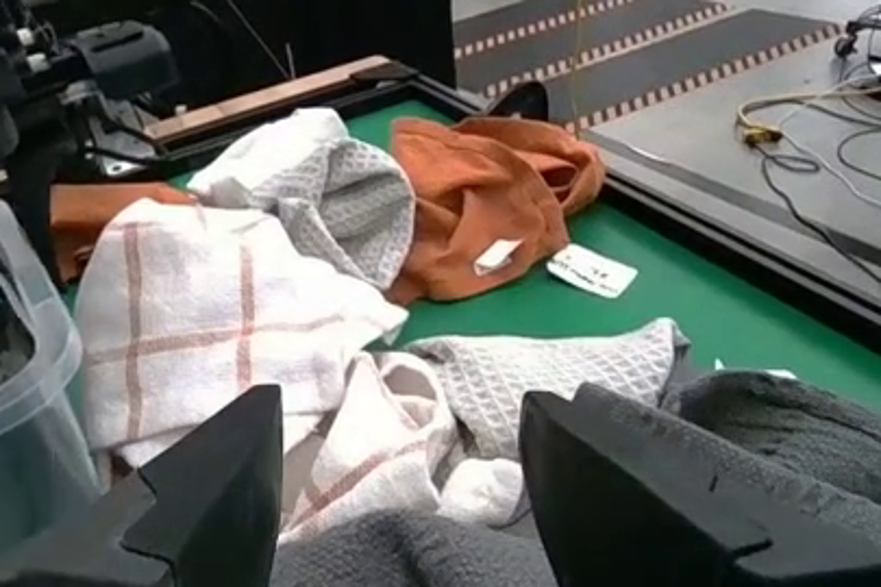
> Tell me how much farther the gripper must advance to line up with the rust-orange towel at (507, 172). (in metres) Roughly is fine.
Around 0.38 metres to go.
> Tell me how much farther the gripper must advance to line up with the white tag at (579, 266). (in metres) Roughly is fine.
Around 0.35 metres to go.
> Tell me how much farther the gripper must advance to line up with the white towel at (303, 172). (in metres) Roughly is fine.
Around 0.35 metres to go.
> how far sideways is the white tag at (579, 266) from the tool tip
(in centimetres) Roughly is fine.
Approximately 15 centimetres right.
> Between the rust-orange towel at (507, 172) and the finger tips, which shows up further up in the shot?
The rust-orange towel at (507, 172) is further up in the shot.
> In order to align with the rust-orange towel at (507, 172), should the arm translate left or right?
Confirmed: right.
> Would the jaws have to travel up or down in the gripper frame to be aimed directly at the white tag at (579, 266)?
Move down.
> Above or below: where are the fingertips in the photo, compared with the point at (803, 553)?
The fingertips appear above the point at (803, 553) in the photo.
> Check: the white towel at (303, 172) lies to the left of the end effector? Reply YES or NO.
YES.
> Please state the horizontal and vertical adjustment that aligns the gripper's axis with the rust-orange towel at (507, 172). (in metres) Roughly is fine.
Move 0.10 metres right and 0.04 metres down.
